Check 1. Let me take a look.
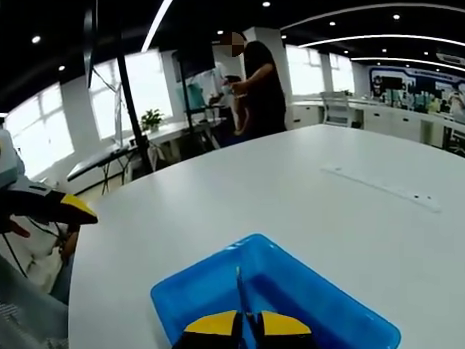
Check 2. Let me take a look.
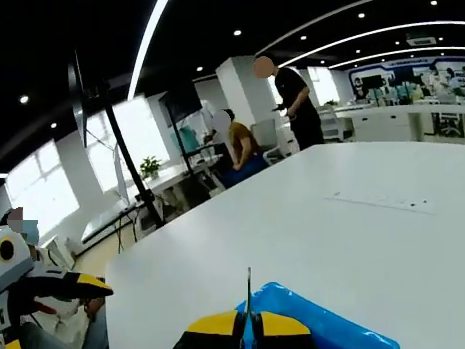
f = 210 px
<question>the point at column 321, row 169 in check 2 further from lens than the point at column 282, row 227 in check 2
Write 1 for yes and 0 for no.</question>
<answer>1</answer>
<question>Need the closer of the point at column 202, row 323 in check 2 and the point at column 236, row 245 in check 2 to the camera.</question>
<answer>the point at column 202, row 323 in check 2</answer>
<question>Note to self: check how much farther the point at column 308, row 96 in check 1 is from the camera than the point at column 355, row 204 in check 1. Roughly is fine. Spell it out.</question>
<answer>four thousand seven hundred forty-four millimetres</answer>
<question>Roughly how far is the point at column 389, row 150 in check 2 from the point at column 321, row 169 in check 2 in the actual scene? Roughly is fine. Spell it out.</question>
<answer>three hundred eight millimetres</answer>
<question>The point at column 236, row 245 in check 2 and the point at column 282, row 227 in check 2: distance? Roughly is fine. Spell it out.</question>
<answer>one hundred five millimetres</answer>
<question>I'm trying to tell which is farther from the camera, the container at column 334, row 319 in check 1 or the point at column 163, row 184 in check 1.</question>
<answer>the point at column 163, row 184 in check 1</answer>
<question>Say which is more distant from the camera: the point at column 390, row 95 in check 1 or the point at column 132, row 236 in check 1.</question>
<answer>the point at column 390, row 95 in check 1</answer>
